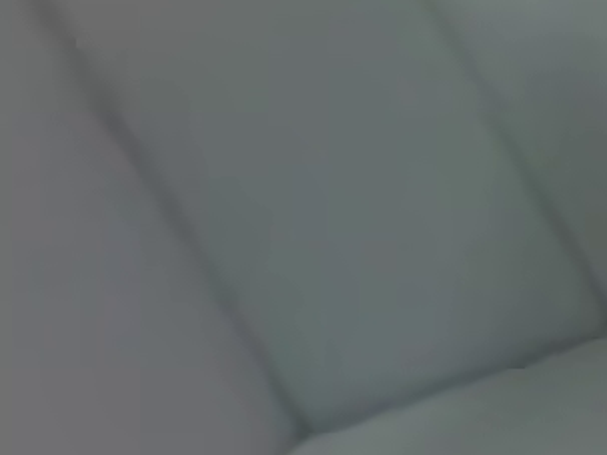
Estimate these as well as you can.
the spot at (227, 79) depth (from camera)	117.3 cm
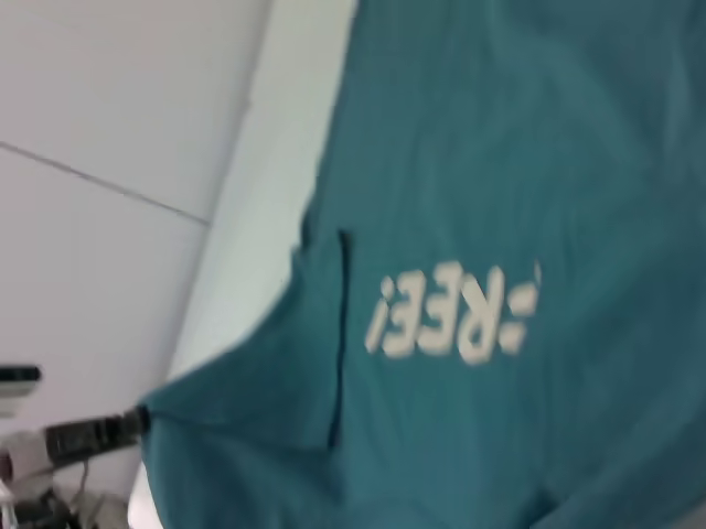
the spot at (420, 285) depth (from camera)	44.2 cm
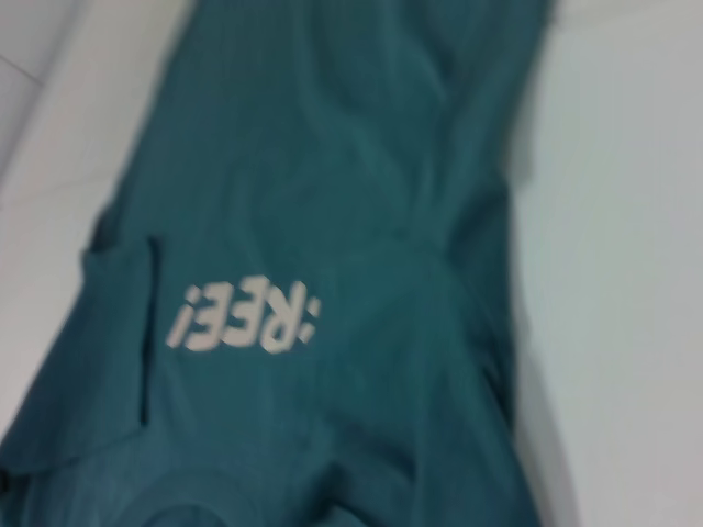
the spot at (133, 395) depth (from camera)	52.8 cm
